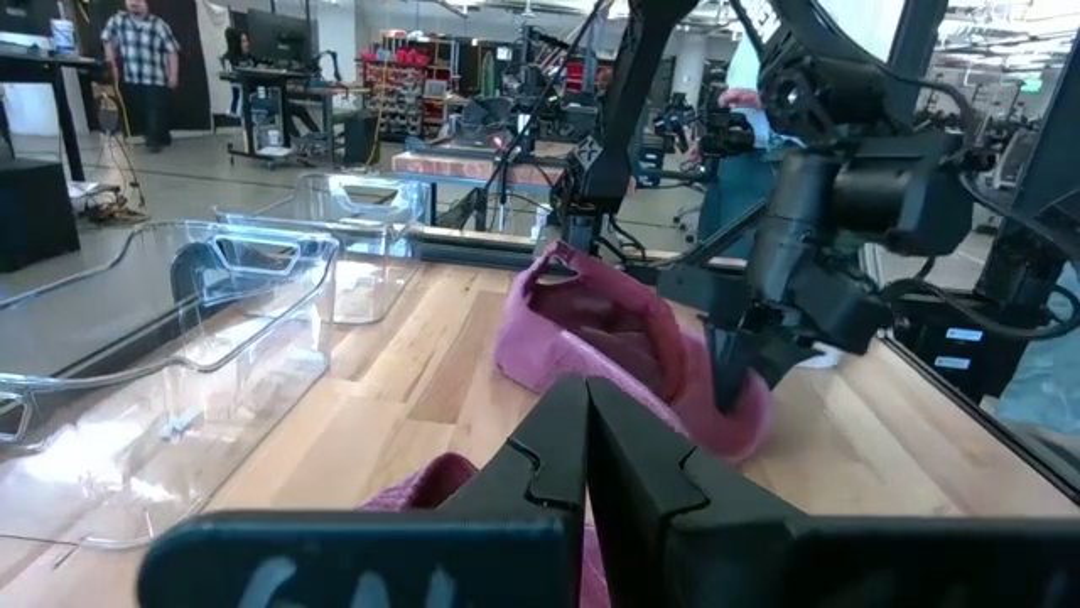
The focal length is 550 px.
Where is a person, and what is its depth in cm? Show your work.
Location: (144, 53)
Edge pixels: (122, 85), (177, 60)
Apparent size = √((177 − 122)² + (85 − 60)²) = 60 px
Actual size ≈ 38.1 cm
Depth = focal length × actual size / apparent size = 550 × 38.1 / 60 = 349.2 cm
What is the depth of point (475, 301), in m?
0.610
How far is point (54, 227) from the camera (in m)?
2.704
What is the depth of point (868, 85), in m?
0.367
